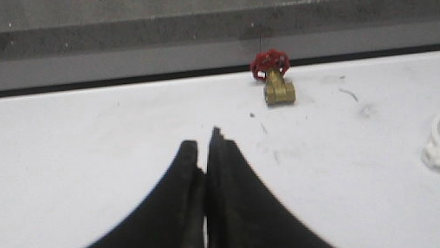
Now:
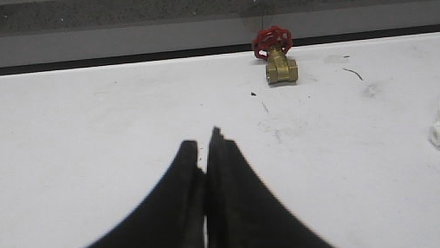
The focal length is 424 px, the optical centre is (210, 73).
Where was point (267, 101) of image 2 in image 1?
[265, 123]
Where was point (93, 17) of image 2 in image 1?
[97, 42]
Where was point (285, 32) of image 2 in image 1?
[282, 55]
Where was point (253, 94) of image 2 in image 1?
[252, 115]
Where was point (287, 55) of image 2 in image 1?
[285, 76]
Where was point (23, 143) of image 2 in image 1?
[30, 166]
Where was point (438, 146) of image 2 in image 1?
[431, 167]
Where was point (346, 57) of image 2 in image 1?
[342, 78]
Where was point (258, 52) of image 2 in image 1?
[257, 73]
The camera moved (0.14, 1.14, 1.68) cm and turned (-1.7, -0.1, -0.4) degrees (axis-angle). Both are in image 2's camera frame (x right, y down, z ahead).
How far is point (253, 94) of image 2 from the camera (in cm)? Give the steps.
Match in image 1: (252, 115)
Lens distortion: small
Corrected for the turn = (252, 115) rotated by (1.7, 0.1, 0.4) degrees = (252, 103)
Disparity in y = 103 - 94 = 9 px, too small to triangulate
Depth by eye ≈ 48.1 cm
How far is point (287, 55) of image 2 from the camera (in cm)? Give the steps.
Match in image 1: (285, 76)
Lens distortion: small
Corrected for the turn = (285, 76) rotated by (1.7, 0.1, 0.4) degrees = (286, 64)
Disparity in y = 64 - 55 = 9 px, too small to triangulate
Depth by eye ≈ 56.3 cm
